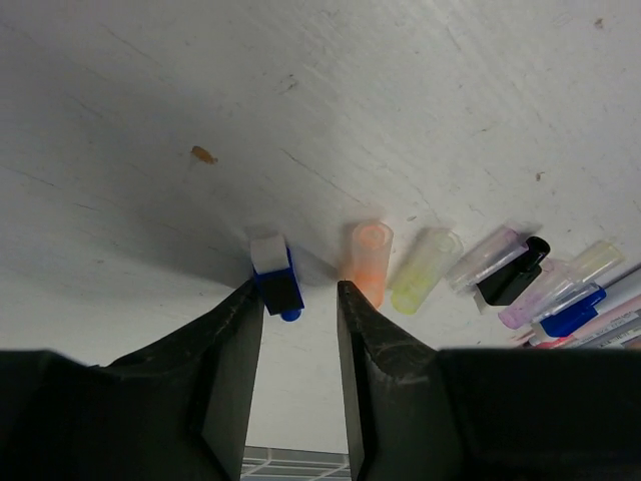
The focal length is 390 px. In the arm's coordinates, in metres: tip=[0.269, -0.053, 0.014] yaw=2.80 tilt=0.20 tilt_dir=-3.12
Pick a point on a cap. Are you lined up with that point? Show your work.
Cap: at (439, 251)
Where the gripper would land: (298, 288)
Error right in the picture ≈ 0.054 m
Error up in the picture ≈ 0.010 m
Picture right, in the arm's axes = (cos(yaw), sin(yaw)) = (cos(2.80), sin(2.80)) = (-0.942, 0.335)
Picture up, in the arm's axes = (-sin(yaw), cos(yaw)) = (-0.335, -0.942)
Move = error right × picture right + error up × picture up = 0.054 × (-0.942, 0.335) + 0.010 × (-0.335, -0.942) = (-0.054, 0.009) m
Goal = tip + move = (0.269, -0.053) + (-0.054, 0.009) = (0.215, -0.044) m
Distance to move = √((-0.054)² + 0.009²) = 0.055 m
Lined up (within 0.02 m)? 0.055 ≥ 0.02, so no
